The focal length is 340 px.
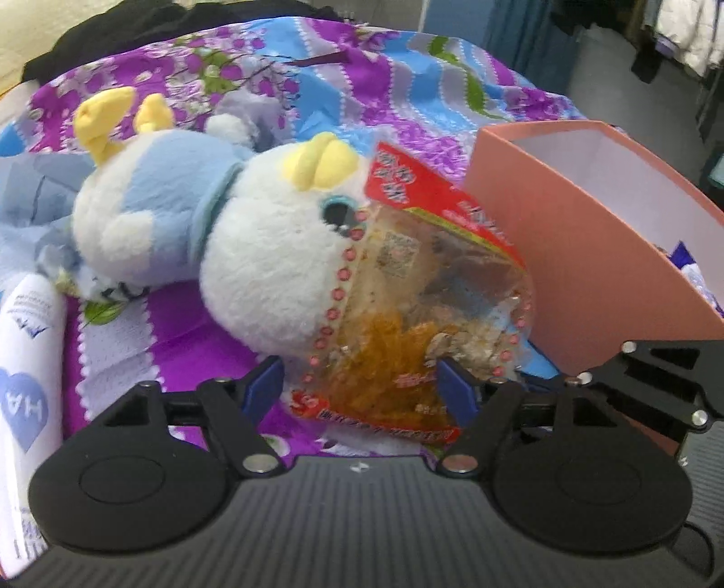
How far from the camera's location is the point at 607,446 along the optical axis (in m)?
0.054

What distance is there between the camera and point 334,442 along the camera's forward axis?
6.46 inches

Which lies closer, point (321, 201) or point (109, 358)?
point (321, 201)

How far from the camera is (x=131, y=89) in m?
0.137

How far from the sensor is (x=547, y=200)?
6.88 inches

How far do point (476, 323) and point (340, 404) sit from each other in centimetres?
7.4

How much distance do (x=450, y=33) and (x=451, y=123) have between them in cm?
131.0

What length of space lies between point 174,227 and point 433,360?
5.45 inches

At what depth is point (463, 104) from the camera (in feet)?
1.791

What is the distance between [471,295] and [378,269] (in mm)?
46

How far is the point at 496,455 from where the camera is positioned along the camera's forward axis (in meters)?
0.064

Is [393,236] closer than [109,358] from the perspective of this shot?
Yes

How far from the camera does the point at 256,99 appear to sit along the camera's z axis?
0.263m

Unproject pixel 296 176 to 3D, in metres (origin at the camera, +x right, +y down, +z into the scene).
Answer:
(-0.029, -0.048, 0.145)

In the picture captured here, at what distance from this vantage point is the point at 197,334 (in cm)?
19.3

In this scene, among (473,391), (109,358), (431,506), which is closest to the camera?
(431,506)

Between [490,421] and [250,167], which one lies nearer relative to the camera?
[490,421]

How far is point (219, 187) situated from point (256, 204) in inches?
0.98

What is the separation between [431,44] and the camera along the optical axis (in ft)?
1.698

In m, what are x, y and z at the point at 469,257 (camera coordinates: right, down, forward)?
(0.049, -0.012, 0.149)

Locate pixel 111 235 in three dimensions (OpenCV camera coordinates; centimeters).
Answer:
(-12.8, -2.5, 13.8)

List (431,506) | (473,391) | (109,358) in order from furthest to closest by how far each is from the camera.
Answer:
(109,358) > (473,391) > (431,506)

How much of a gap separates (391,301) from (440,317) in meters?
0.024
